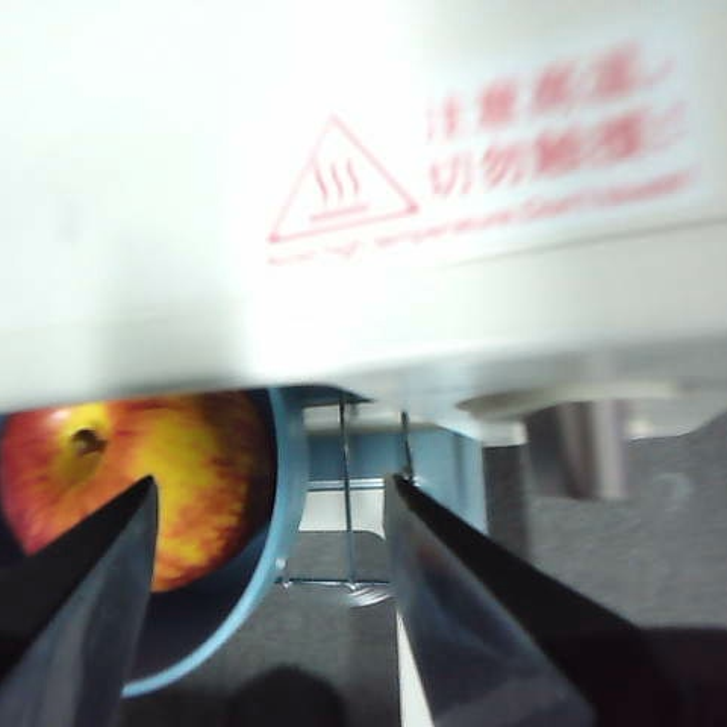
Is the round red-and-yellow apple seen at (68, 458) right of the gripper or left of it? left
